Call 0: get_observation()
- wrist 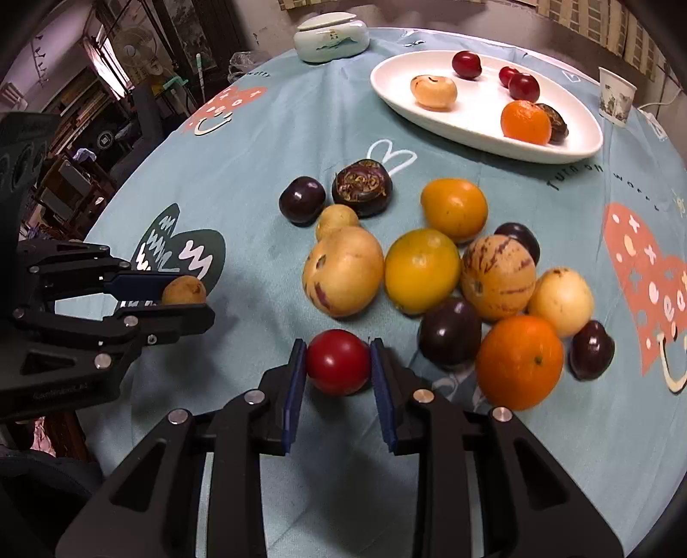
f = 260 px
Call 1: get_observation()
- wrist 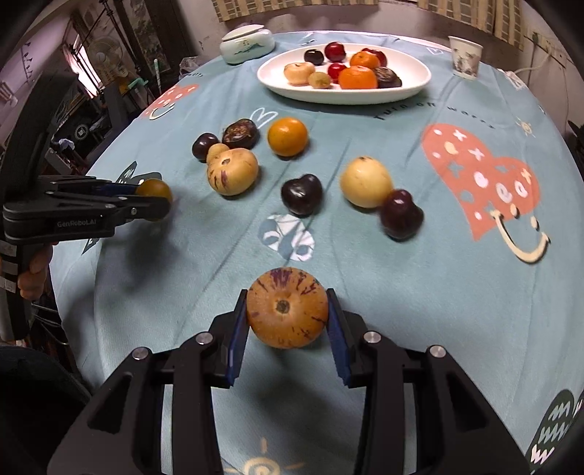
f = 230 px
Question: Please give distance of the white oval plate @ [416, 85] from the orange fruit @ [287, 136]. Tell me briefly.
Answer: 167 millimeters

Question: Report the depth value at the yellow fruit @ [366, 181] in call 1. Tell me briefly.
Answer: 137 millimeters, roughly.

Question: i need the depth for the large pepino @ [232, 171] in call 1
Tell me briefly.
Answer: 172 millimeters, roughly.

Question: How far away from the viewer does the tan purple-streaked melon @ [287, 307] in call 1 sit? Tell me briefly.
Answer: 95 millimeters or so.

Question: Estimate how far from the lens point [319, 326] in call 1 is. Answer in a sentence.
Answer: The camera is 96 millimeters from point [319, 326] in call 1.

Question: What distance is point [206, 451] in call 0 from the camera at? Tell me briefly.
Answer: Approximately 61 millimeters.

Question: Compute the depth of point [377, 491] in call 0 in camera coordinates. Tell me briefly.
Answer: Roughly 97 millimeters from the viewpoint.

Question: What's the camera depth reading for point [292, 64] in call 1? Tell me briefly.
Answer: Maybe 249 millimeters.

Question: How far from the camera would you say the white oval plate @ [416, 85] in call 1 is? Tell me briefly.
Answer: Roughly 178 millimeters from the viewpoint.

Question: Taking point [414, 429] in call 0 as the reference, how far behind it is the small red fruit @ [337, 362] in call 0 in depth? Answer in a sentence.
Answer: The small red fruit @ [337, 362] in call 0 sits 38 millimeters further back.

